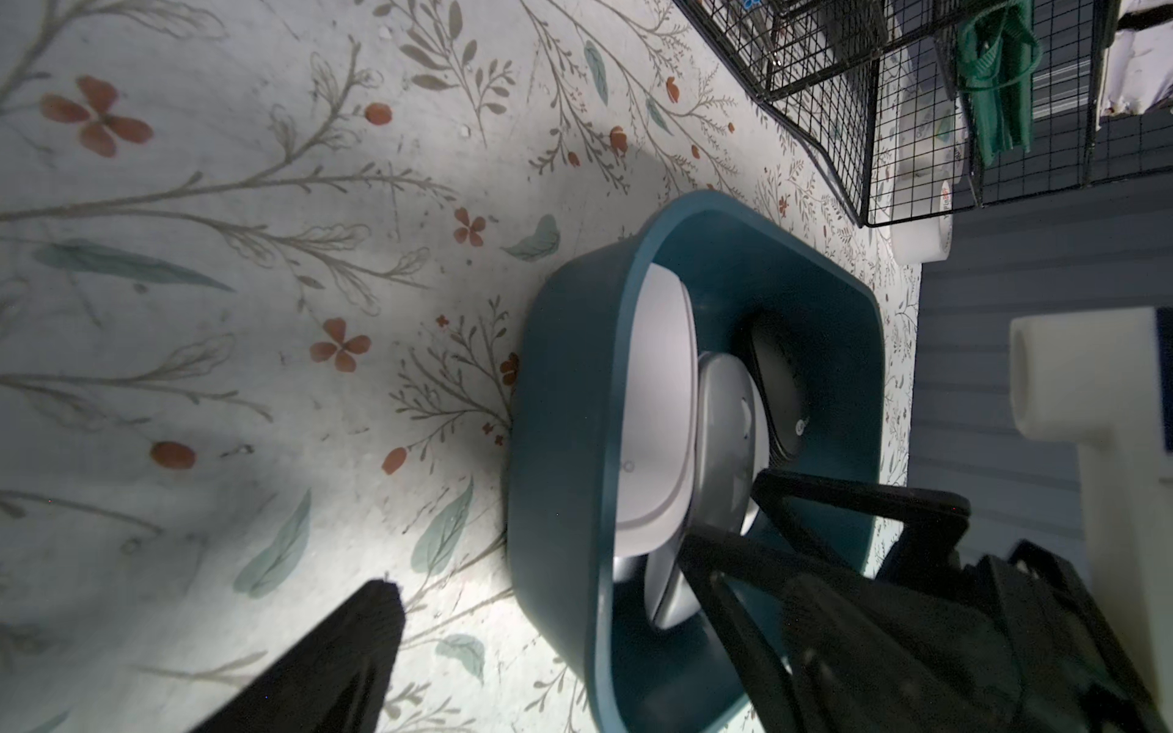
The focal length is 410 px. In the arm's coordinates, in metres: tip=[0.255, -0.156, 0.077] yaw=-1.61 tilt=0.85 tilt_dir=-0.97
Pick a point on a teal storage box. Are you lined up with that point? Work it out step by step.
Teal storage box: pixel (661, 680)
Spot straight below the gripper: (584, 598)
Offset right in the image ≈ 0.056 m
Offset up in the image ≈ -0.056 m
Image right, in the arm's axes = (cos(yaw), sin(yaw)) = (cos(-1.61), sin(-1.61)) = (-0.039, -0.999)
Image up, in the arm's axes = (-sin(yaw), cos(yaw)) = (0.999, -0.039)
Move = offset right · image right + offset up · image up = 0.056 · (-0.039, -0.999) + (-0.056) · (0.999, -0.039) = (-0.058, -0.054) m
New position = tip + move = (0.255, -0.156) + (-0.058, -0.054) = (0.197, -0.210) m
Length of the move = √((-0.058)² + (-0.054)²) = 0.079 m
Lined up (within 0.02 m)? 0.079 ≥ 0.02, so no
